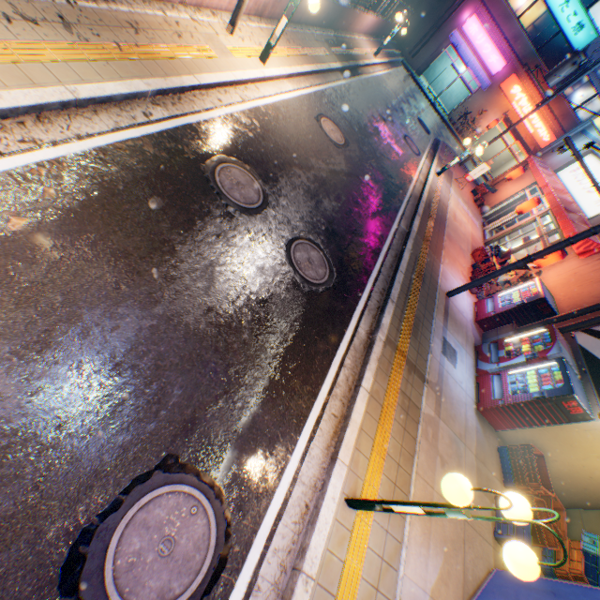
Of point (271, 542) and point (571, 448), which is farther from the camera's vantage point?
point (571, 448)

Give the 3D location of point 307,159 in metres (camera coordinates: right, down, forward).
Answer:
(0.19, -3.79, 8.11)

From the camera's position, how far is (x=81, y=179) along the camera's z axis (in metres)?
4.00

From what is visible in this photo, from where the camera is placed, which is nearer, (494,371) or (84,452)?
(84,452)

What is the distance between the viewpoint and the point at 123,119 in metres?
4.82

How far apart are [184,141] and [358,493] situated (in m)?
6.60

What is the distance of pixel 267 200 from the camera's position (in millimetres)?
6320

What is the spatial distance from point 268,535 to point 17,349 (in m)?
3.43

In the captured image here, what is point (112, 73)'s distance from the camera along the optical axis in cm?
481

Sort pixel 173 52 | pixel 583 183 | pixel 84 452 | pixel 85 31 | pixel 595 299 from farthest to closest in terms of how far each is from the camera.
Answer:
pixel 583 183 → pixel 595 299 → pixel 173 52 → pixel 85 31 → pixel 84 452

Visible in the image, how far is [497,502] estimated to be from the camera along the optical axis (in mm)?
6520

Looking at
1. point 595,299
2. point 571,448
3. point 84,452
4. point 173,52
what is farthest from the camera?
point 595,299

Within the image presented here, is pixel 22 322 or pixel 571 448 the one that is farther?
pixel 571 448

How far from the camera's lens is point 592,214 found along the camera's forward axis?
11656mm

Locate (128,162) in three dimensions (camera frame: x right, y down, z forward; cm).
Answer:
(-261, -209, 457)

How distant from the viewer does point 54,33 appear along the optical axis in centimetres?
445

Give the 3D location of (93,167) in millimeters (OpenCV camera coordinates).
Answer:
(-2883, -1850, 4184)

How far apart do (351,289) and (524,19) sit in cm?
3030

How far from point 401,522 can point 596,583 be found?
5.15 m

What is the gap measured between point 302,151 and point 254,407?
22.4 feet

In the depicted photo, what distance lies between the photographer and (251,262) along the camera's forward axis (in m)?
5.30

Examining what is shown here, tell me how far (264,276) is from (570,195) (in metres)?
15.9

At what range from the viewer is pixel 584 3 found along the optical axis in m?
21.0
